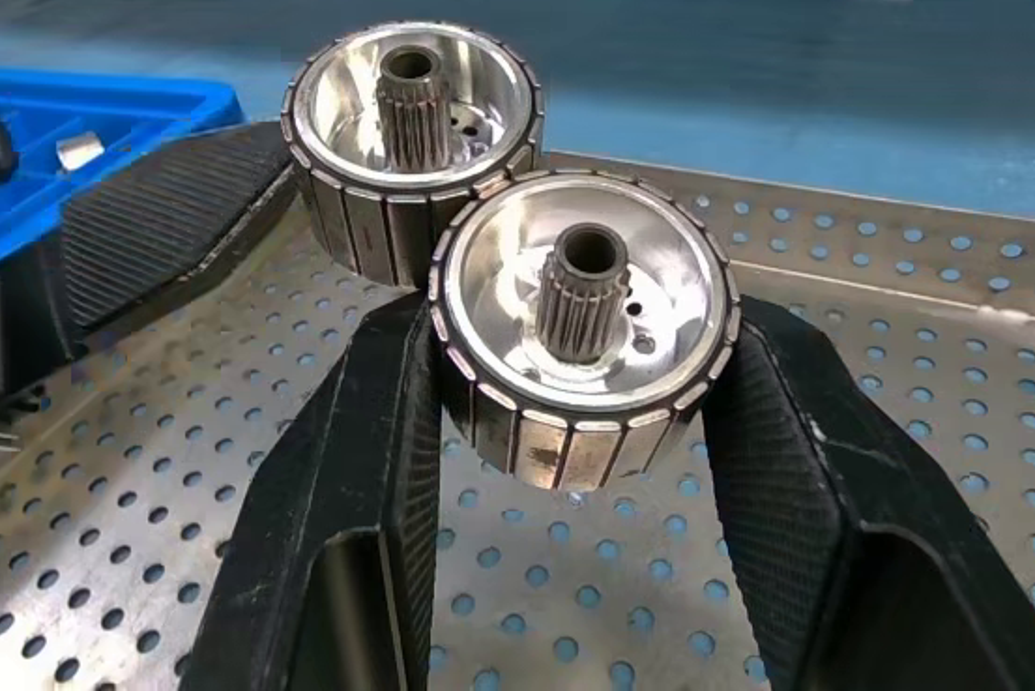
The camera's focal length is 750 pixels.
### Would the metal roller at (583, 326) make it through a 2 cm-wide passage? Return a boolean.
false

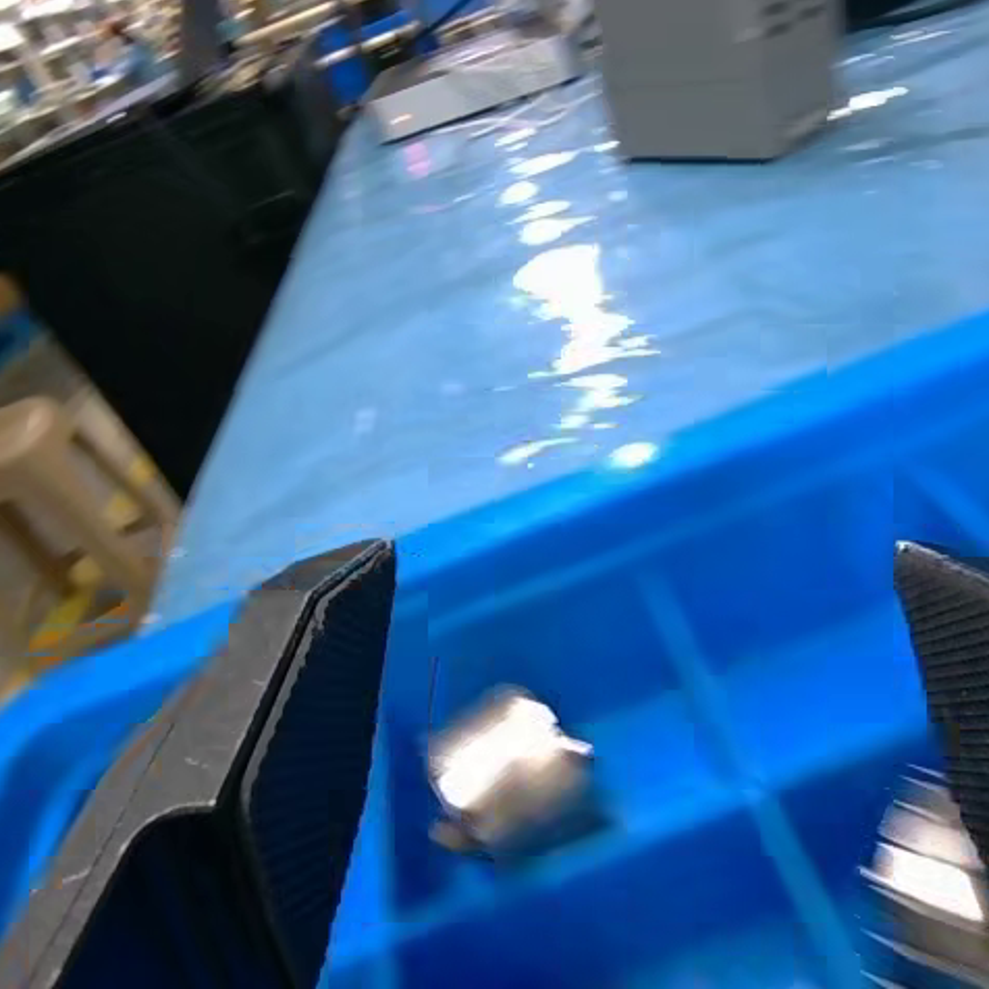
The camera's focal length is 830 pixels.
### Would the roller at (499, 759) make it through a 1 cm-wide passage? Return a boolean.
false

